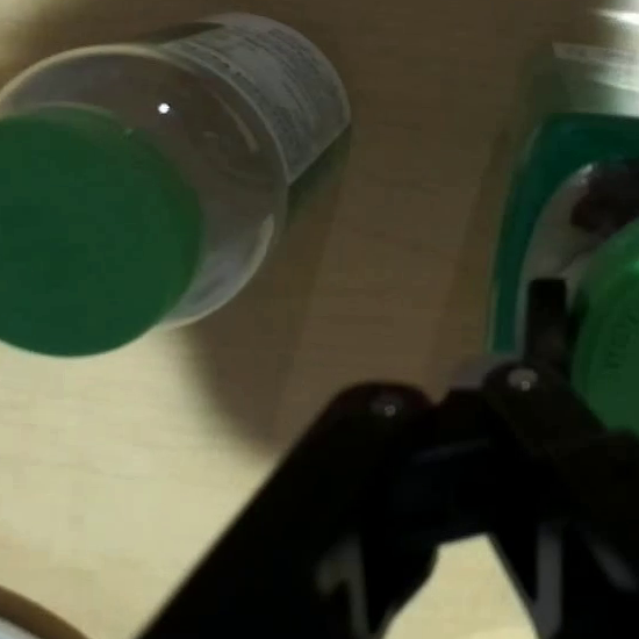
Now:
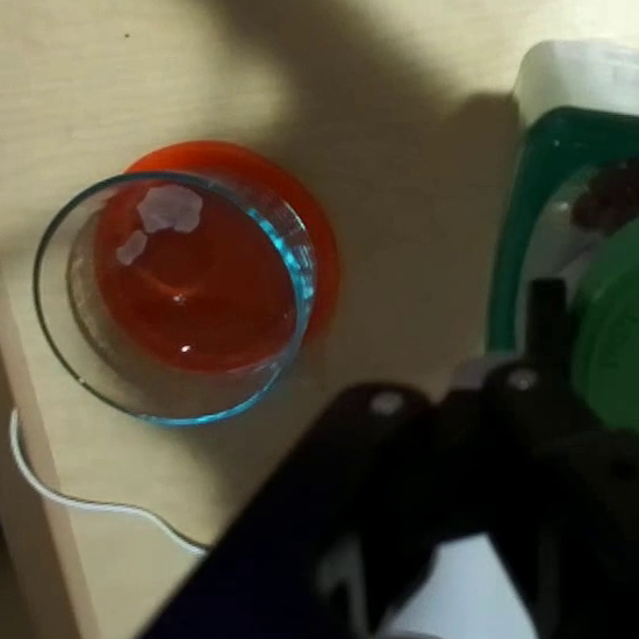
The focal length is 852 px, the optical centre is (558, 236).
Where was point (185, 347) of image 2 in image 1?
out of view
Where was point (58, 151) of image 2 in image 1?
out of view
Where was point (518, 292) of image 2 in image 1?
on the gripper
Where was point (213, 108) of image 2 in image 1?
out of view
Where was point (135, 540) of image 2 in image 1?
out of view
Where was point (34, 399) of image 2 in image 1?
out of view
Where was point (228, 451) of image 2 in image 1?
out of view
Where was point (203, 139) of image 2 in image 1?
out of view
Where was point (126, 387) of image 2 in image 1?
out of view
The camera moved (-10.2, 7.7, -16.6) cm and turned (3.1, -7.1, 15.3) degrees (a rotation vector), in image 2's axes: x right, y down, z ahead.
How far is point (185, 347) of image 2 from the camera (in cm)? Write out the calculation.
Same point in image 1: out of view, so can't triangulate
Estimated depth ~ 55.8 cm
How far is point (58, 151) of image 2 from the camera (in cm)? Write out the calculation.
Same point in image 1: out of view, so can't triangulate
Estimated depth ~ 53.5 cm
